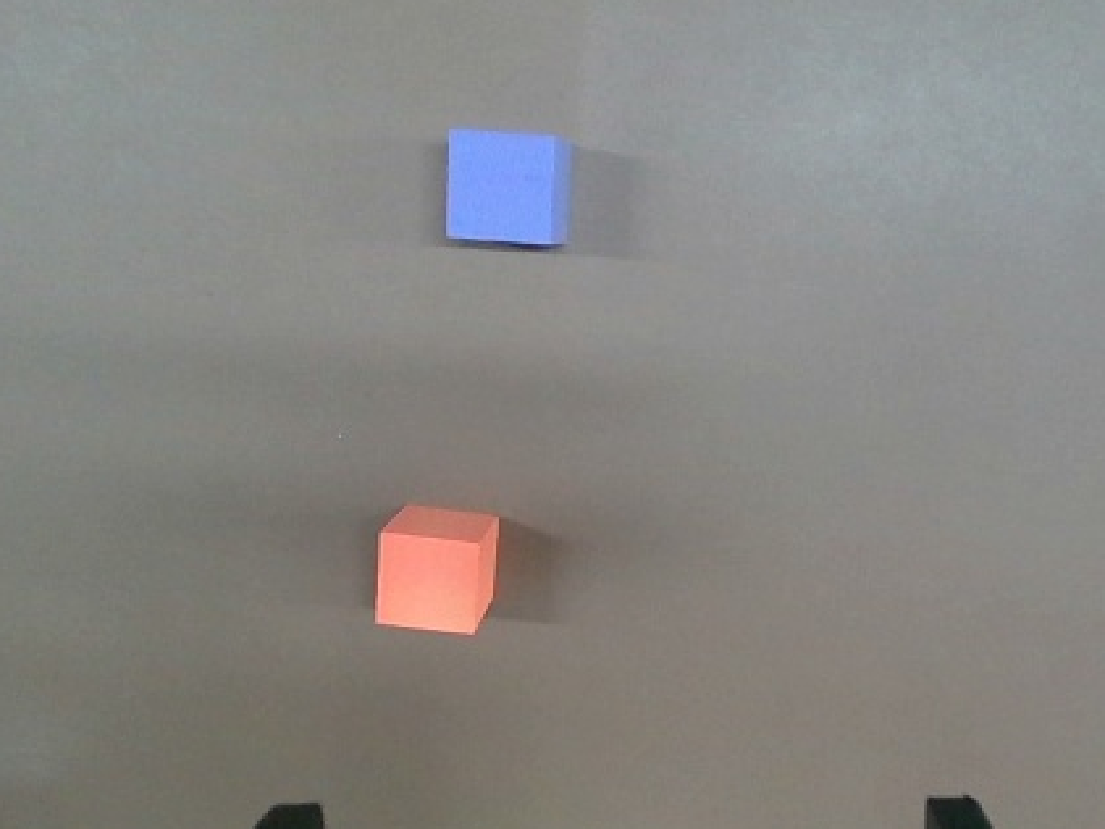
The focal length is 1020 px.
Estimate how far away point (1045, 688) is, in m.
0.691
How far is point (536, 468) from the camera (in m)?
0.670
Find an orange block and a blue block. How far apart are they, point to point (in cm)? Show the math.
Orange block: at (434, 549), depth ~ 62.3 cm
Blue block: at (510, 179), depth ~ 57.1 cm
Offset in the image plane ~ 22.1 cm
Depth offset = 62.3 - 57.1 = 5.2 cm
Straight-line distance = sqrt(offset in the image plane**2 + depth offset**2) = sqrt(22.1**2 + 5.2**2) = 22.7 cm
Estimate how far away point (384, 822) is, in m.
0.736
